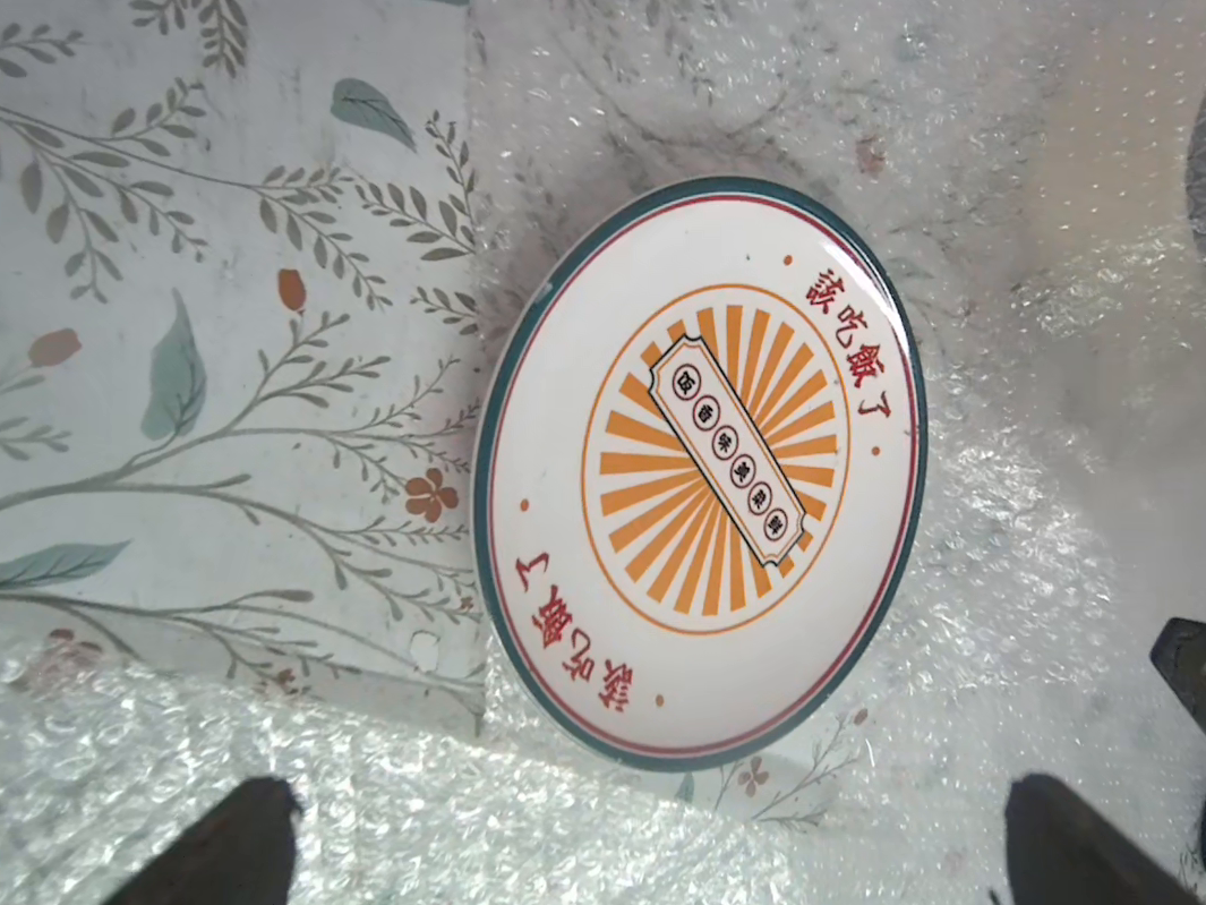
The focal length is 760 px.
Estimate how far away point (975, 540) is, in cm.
32.9
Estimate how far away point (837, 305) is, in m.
0.267
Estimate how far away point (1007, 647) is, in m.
0.346
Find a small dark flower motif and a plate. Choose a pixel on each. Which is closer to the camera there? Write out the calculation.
Small dark flower motif: at (430, 497), depth ≈ 21.0 cm
Plate: at (702, 427), depth ≈ 24.9 cm
Comparison: 21.0 < 24.9
Answer: small dark flower motif
